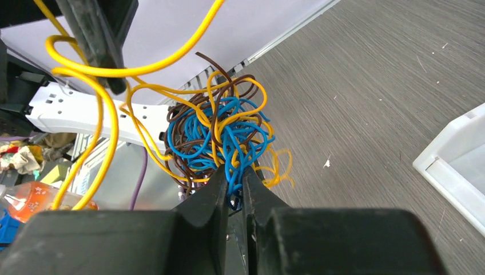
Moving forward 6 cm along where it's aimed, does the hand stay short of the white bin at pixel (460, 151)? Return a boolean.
true

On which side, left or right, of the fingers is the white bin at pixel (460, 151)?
right

